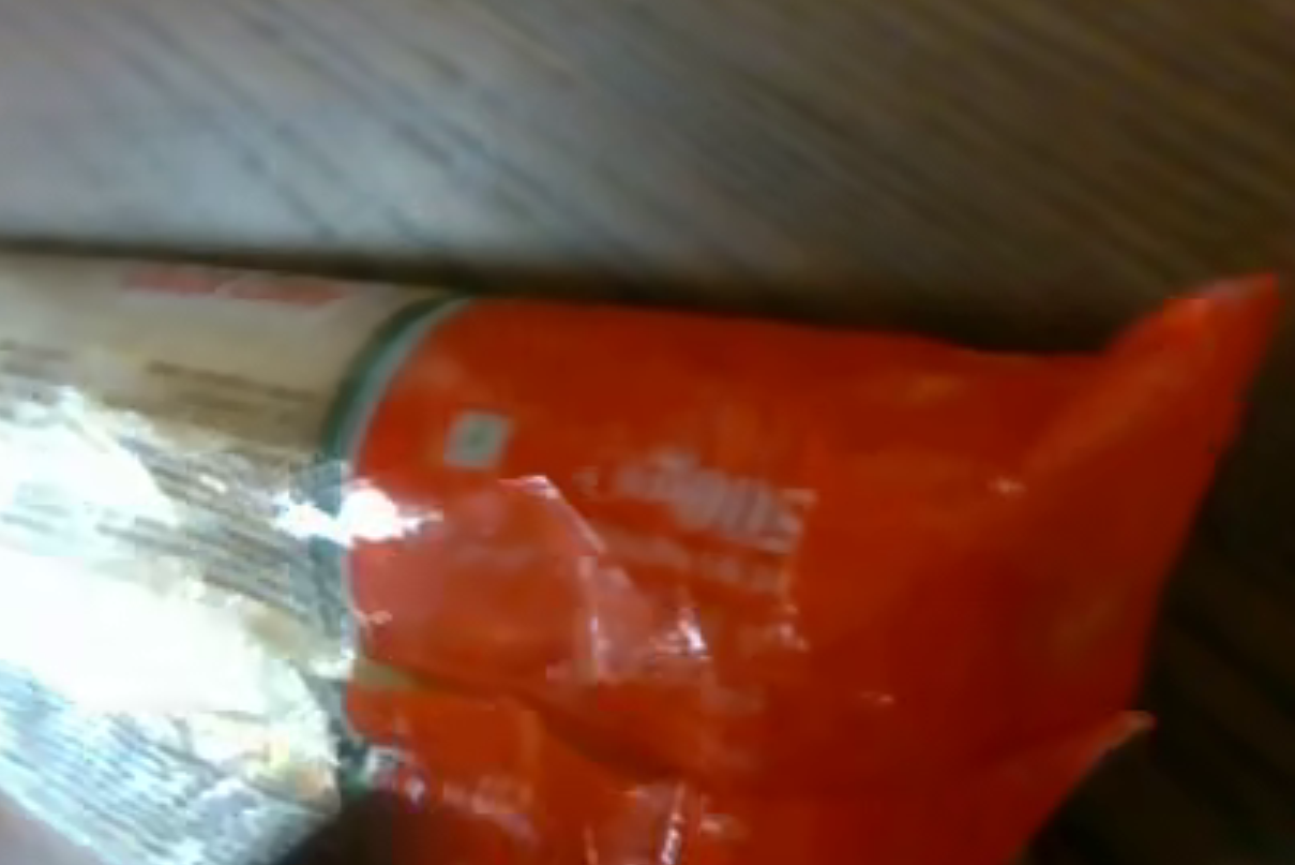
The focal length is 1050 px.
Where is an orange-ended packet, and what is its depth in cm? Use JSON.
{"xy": [759, 557], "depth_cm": 6.8}
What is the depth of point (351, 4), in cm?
11.4
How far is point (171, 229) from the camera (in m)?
0.144
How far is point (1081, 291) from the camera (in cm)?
8.1
